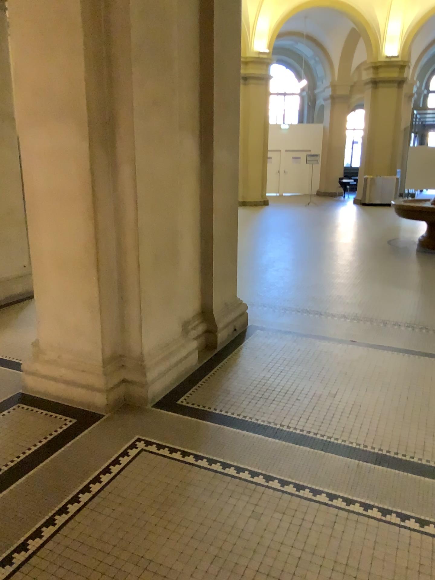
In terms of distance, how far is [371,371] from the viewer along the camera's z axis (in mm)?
3648

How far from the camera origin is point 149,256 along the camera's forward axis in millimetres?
3094

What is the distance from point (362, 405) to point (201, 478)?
4.17ft

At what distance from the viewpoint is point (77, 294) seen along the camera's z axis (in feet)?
10.0

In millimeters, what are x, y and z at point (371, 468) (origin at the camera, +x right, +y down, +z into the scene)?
(800, 957, 2477)

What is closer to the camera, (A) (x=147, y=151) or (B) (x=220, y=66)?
(A) (x=147, y=151)

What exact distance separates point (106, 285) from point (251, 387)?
4.09 feet

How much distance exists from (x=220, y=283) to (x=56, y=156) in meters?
1.78

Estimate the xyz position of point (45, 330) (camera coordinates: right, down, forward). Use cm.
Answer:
(-116, 32, 325)

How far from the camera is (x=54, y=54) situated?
107 inches

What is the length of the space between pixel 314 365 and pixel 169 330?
3.91ft

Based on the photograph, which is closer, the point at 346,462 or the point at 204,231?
the point at 346,462

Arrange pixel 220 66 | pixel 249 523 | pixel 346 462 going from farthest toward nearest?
pixel 220 66 → pixel 346 462 → pixel 249 523

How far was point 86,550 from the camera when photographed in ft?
6.44

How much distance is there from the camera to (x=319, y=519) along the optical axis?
6.99 feet

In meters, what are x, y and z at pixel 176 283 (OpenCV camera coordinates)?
(-0.30, 0.00, 3.58)

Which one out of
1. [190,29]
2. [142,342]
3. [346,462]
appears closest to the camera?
[346,462]

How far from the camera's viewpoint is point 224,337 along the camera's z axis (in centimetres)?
412

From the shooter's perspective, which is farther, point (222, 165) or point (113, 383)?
point (222, 165)

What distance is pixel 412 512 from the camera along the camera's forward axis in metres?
2.16

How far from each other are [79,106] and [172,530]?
2.24 metres

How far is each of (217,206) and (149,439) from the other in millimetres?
2017

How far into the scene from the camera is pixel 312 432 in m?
2.83
